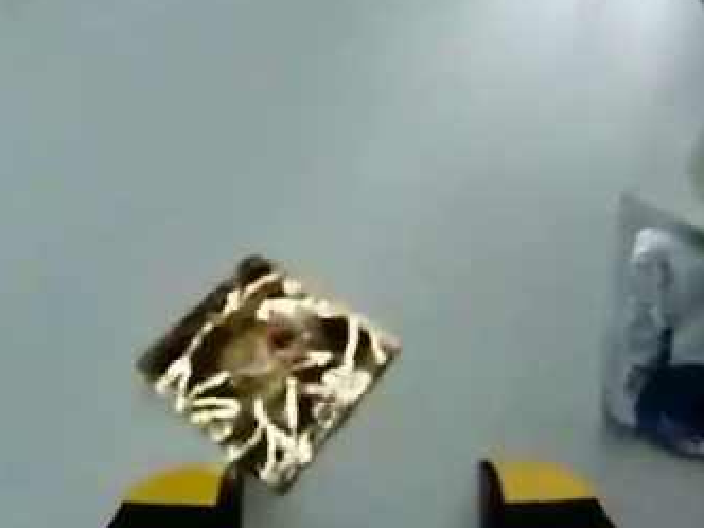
Find which of pixel column 486, row 22 and pixel column 442, row 331 lies farther from the camera.

Pixel column 486, row 22 is more distant.

Which sits further from the lens, pixel column 550, row 51 or pixel column 115, row 274?

That would be pixel column 550, row 51.

the depth at the shiny gold packet located at column 268, row 367 in inches?

I'd say 5.5 inches.

Checking: how far is pixel column 280, row 43 from my camera right now in inches?

That's 10.3 inches.

